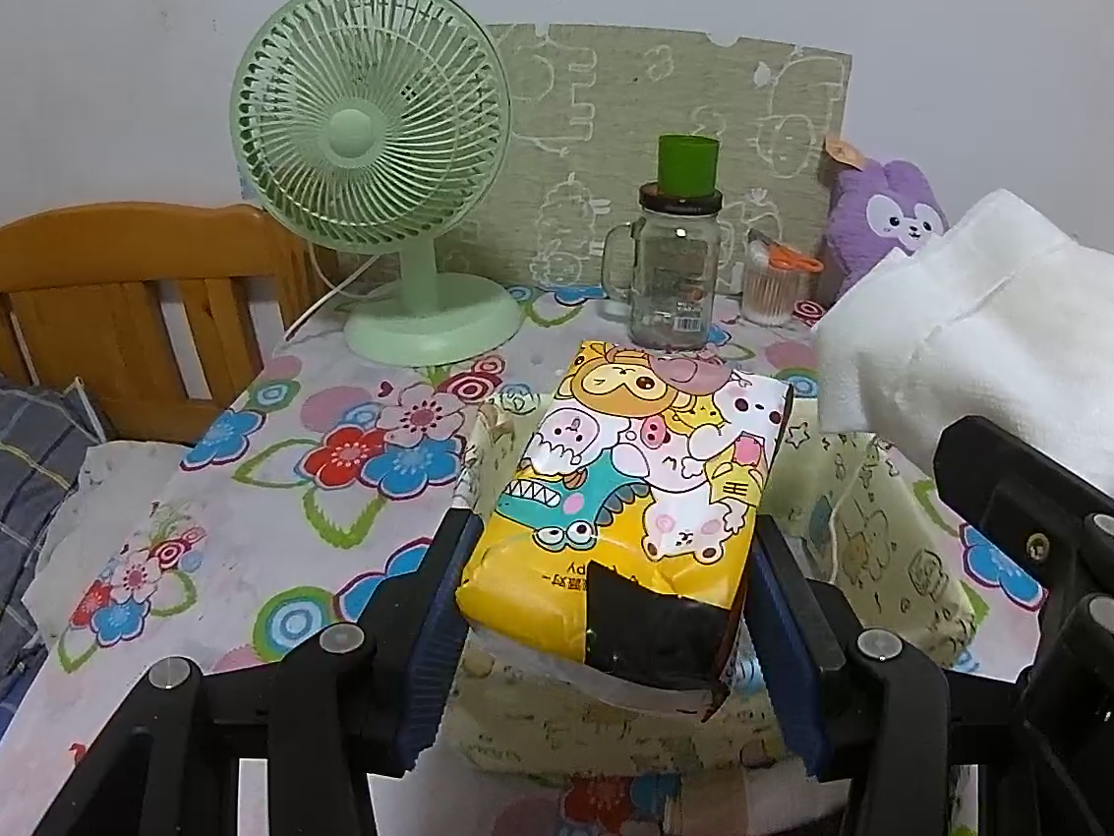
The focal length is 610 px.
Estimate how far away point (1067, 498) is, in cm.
7.6
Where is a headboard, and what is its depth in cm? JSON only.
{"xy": [108, 291], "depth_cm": 64.1}
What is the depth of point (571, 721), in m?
0.18
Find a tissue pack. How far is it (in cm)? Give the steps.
Pixel: (634, 498)
Endpoints: (511, 476), (748, 552)
Size in pixels = √((748 − 511)² + (552 − 476)²) = 249 px
Real size ≈ 4.6 cm
Distance from the camera = focal length × real size / size in pixels = 610 × 4.6 / 249 = 11.3 cm
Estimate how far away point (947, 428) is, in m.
0.11
